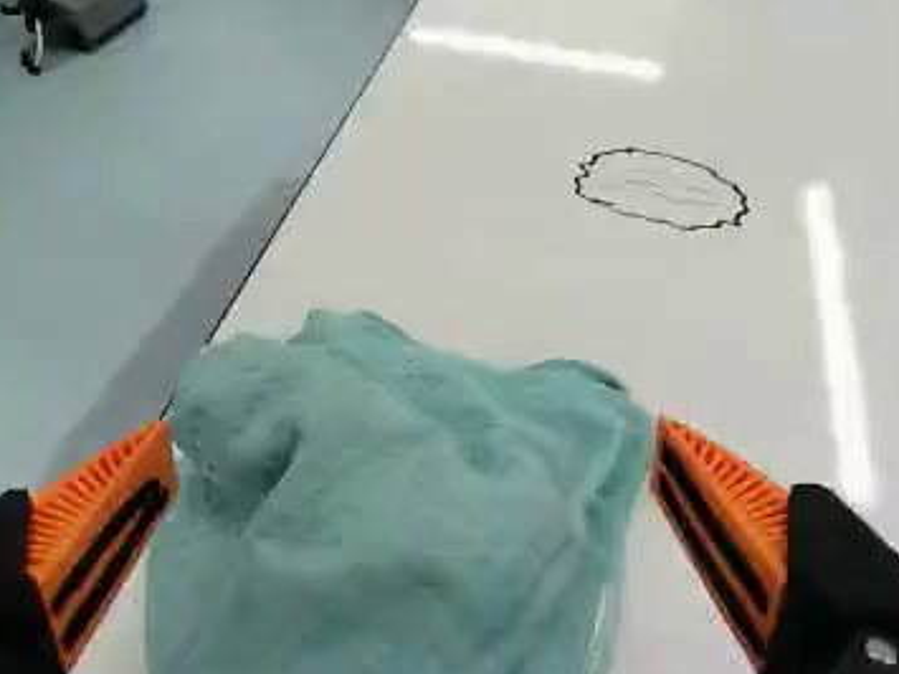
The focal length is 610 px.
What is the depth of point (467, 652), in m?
0.16
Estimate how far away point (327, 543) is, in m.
0.17
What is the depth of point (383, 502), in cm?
17.5
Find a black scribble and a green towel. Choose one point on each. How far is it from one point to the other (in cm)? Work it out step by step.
Black scribble: at (659, 191), depth ≈ 37.9 cm
Green towel: at (376, 611), depth ≈ 16.1 cm
Difference in the image plane ≈ 22.5 cm
Depth difference = 37.9 − 16.1 = 21.8 cm
Straight-line distance = √(difference in the image plane² + depth difference²) = √(22.5² + 21.8²) = 31.3 cm
